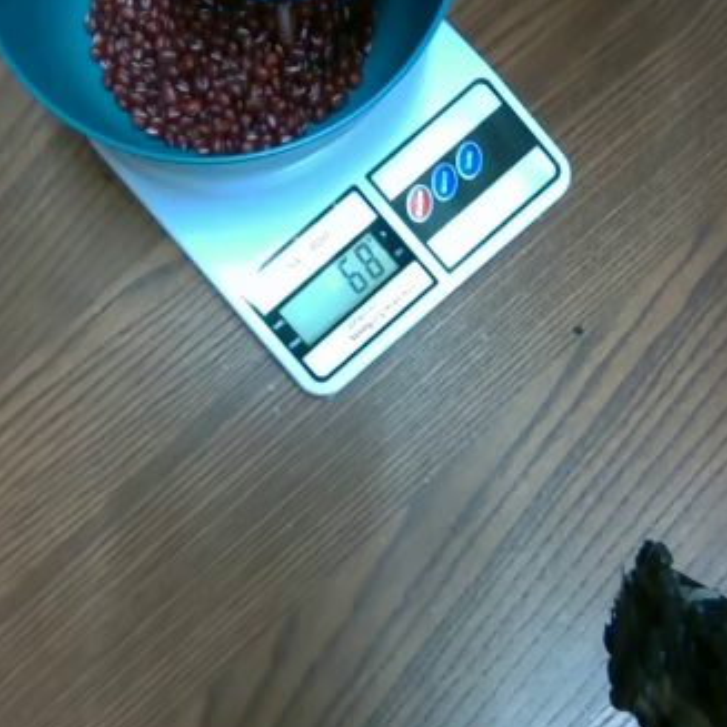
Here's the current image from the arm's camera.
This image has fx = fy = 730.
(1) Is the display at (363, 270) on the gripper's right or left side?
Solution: right
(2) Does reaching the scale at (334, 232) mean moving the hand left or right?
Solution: right
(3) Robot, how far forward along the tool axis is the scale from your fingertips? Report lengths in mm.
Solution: 231
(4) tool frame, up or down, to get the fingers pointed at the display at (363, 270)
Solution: down
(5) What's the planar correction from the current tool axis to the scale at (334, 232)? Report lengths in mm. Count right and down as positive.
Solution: [22, 23]
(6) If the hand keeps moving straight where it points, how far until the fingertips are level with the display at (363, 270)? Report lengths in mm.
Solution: 224
